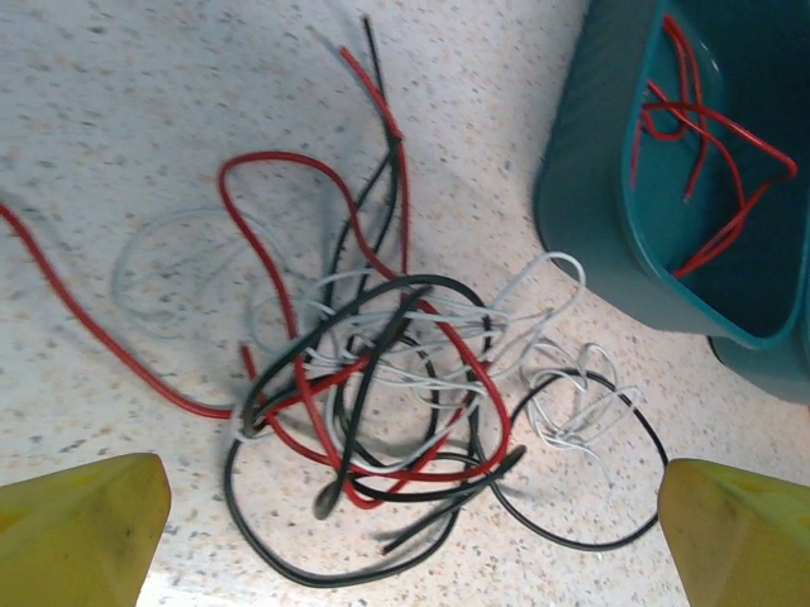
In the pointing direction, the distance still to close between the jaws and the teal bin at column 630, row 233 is 13.0 cm.
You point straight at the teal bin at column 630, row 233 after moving 9.1 cm to the right and 0.6 cm up.
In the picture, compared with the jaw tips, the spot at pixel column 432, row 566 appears lower.
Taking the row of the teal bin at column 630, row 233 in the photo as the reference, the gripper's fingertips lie below it.
